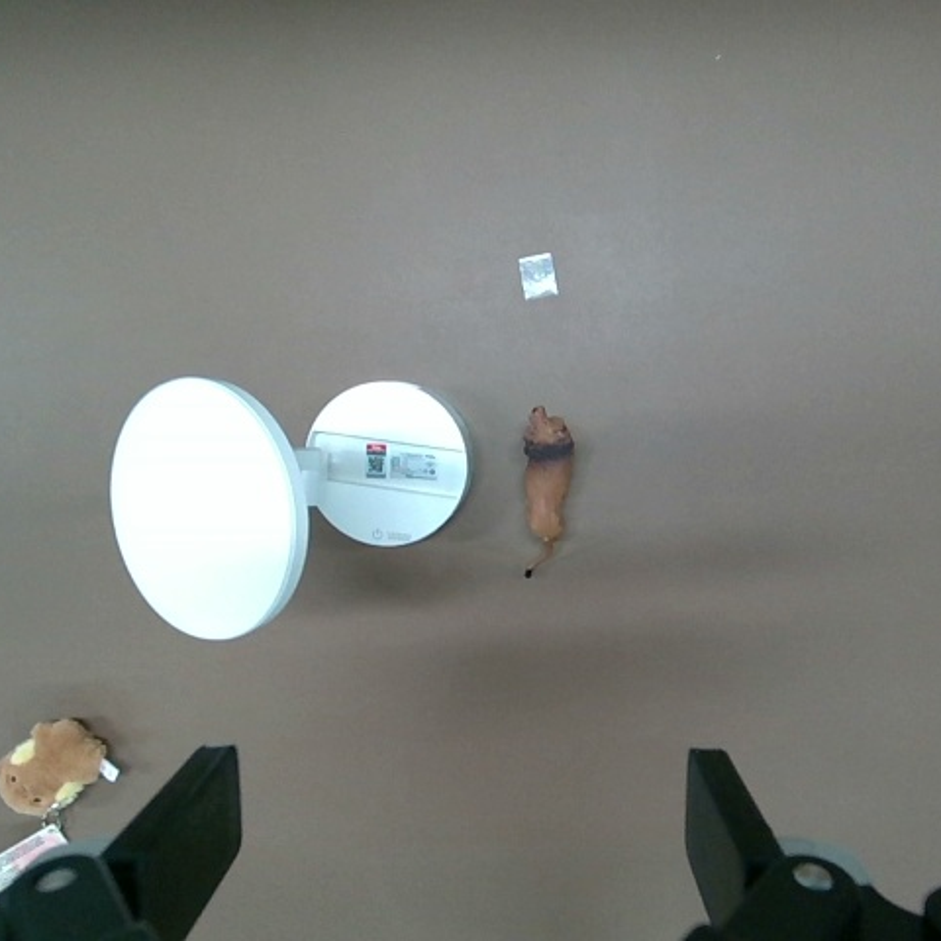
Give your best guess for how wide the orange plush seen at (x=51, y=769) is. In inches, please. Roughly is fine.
Close to 3 in.
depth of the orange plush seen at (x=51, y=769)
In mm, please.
582 mm.
